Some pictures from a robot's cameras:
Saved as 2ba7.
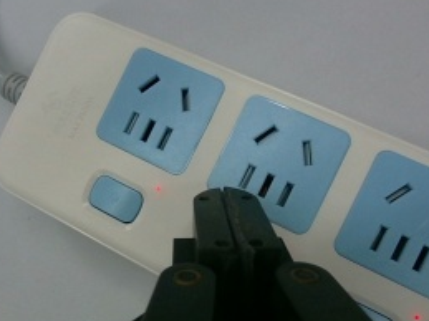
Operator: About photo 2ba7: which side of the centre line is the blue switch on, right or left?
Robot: left
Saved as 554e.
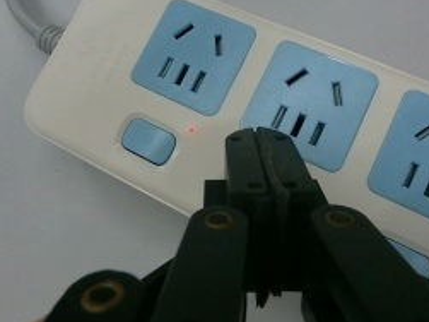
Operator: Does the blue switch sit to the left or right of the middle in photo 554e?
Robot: left
